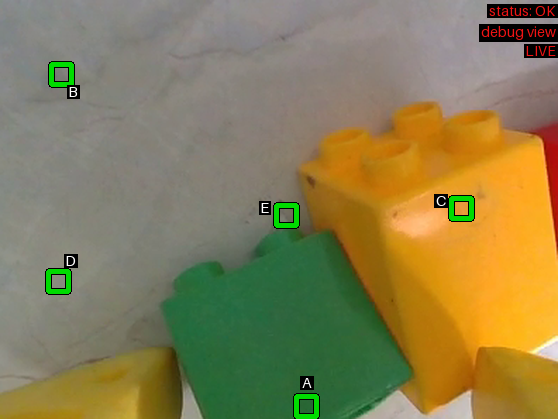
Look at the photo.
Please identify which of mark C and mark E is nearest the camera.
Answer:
Mark C.
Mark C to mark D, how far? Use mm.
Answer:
Roughly 68 millimeters.
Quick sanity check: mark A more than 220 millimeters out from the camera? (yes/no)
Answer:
No.
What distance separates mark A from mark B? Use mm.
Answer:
Roughly 65 millimeters.
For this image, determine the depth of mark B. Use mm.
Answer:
Roughly 89 millimeters.
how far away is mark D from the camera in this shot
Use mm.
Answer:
Roughly 98 millimeters.
